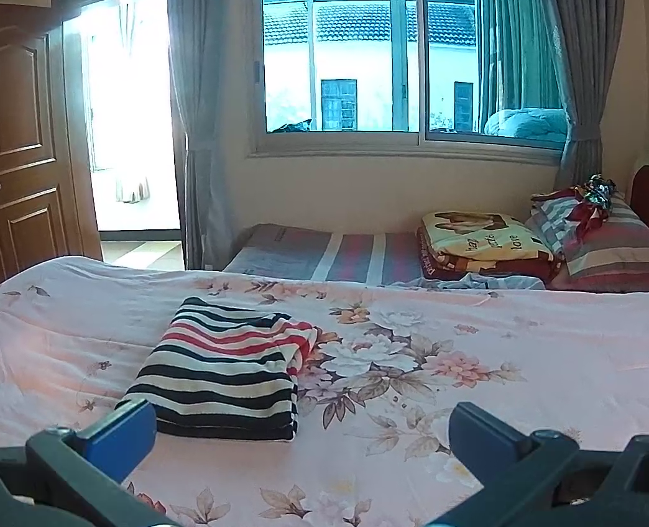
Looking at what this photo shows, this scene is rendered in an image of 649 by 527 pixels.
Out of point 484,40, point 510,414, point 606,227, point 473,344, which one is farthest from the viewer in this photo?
point 484,40

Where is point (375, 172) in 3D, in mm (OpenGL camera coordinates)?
(244, 439, -2201)

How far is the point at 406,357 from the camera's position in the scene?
0.661m

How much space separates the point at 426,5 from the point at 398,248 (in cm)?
120.9

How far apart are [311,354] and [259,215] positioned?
1.748 m

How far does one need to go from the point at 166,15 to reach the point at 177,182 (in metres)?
0.874

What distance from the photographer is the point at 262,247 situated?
80.83 inches

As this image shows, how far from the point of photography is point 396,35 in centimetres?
215.7

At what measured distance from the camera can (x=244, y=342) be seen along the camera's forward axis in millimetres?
632

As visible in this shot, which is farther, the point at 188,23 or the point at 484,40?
the point at 484,40

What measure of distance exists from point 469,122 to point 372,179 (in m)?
0.699

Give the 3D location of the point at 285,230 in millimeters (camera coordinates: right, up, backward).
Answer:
(-193, 161, -2271)

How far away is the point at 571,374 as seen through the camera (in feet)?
1.913

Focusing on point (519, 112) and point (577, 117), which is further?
point (519, 112)

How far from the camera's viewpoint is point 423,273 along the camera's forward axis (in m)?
1.739

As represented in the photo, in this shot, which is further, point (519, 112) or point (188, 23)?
point (519, 112)

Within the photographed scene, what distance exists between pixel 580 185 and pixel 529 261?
1.922ft

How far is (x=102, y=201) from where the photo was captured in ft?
12.675

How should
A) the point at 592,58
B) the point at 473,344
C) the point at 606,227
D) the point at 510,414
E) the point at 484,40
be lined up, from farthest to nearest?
1. the point at 484,40
2. the point at 592,58
3. the point at 606,227
4. the point at 473,344
5. the point at 510,414

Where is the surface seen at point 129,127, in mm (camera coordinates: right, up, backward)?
(-1589, 1150, -3482)

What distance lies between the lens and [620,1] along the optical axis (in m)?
1.657

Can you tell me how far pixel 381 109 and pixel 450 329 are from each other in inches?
71.18

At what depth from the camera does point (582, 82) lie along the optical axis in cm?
183.6
